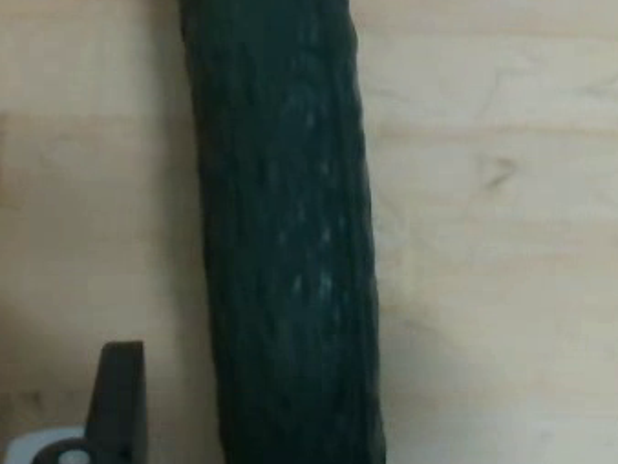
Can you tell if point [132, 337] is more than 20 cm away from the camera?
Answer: yep
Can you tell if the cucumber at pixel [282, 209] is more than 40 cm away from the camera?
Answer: nope
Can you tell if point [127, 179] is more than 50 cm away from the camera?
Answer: nope
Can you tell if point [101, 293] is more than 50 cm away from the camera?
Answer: nope
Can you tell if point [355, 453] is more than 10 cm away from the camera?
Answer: yep
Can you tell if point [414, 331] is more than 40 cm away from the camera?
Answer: nope
